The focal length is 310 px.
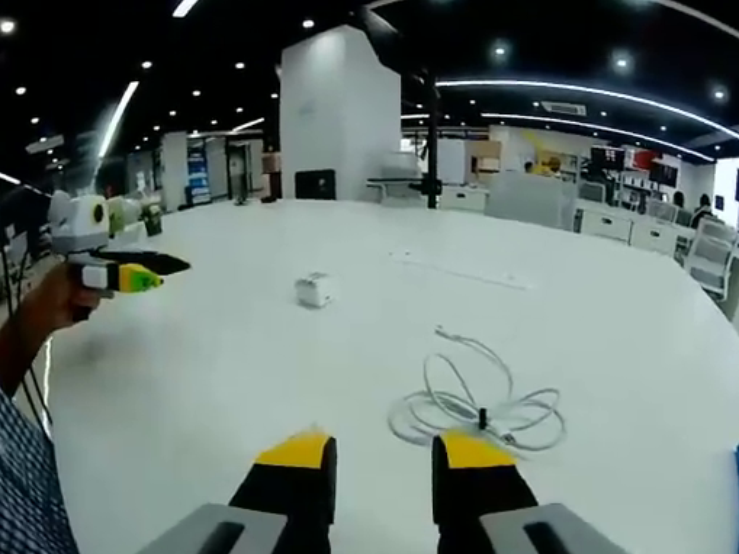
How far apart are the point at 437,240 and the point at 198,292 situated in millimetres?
527

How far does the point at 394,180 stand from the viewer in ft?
4.81

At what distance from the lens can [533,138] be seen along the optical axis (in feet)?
16.23

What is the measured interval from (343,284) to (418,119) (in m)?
5.01

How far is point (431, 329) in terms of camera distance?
331 mm

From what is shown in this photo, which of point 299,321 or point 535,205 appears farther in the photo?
point 535,205

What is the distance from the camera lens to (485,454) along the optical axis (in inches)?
3.34

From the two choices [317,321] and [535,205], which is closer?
[317,321]

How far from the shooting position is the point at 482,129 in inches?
204.97

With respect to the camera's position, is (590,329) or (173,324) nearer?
(590,329)

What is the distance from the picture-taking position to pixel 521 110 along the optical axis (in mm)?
4824

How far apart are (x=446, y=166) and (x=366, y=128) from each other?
41.38 inches

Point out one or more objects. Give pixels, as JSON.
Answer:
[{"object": "Type-C cable", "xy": [479, 409]}]

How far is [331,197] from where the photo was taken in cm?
291.1

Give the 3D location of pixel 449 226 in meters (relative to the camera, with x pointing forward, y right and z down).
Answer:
(0.867, 0.232, -0.147)

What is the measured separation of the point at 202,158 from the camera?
5.62 metres

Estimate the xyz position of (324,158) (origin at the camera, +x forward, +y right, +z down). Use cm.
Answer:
(292.6, -46.2, -120.1)

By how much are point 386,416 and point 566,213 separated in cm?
146.8
